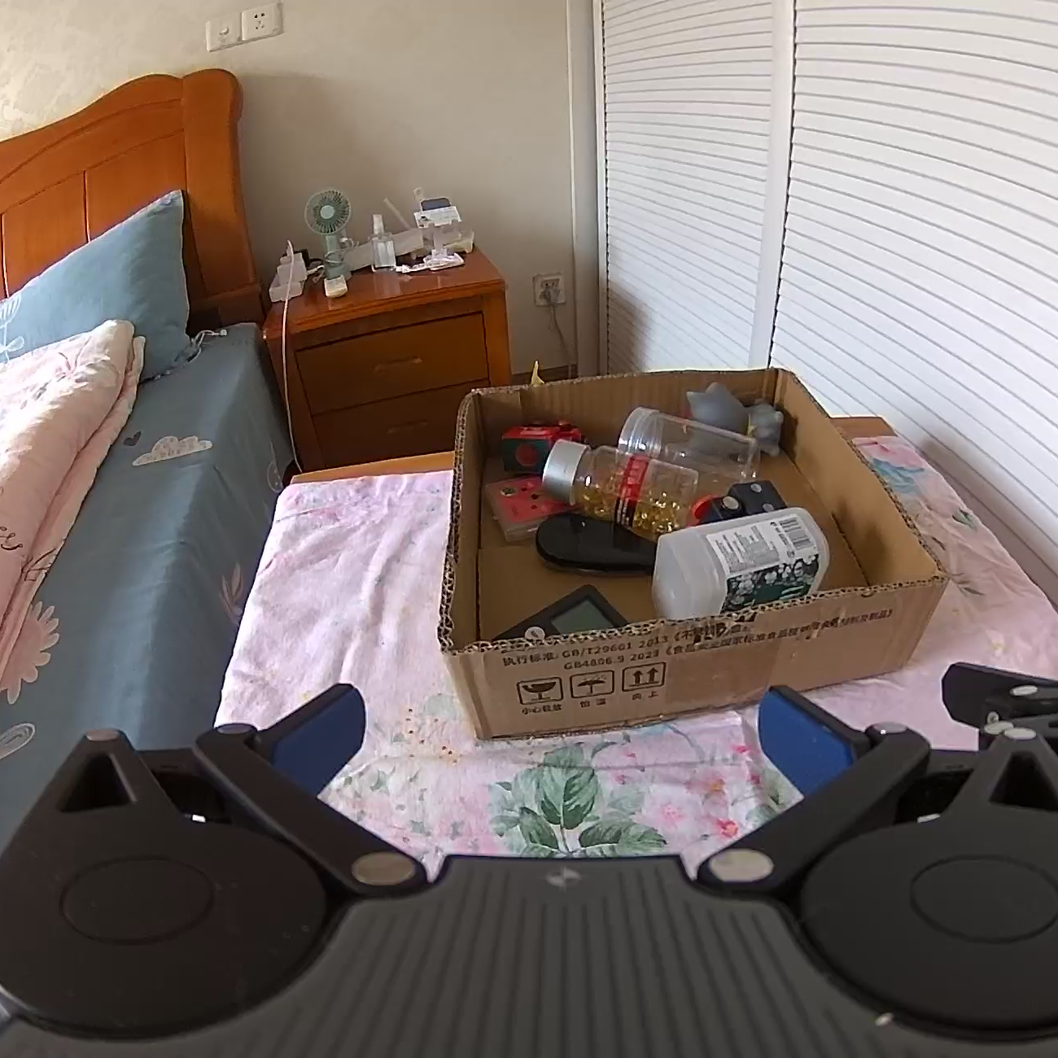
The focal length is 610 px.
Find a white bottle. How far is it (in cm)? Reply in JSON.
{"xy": [770, 556], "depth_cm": 28.2}
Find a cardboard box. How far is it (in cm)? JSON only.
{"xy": [648, 670], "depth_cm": 27.0}
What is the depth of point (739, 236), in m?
0.841
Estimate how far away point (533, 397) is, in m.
0.438
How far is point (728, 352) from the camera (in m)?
0.992
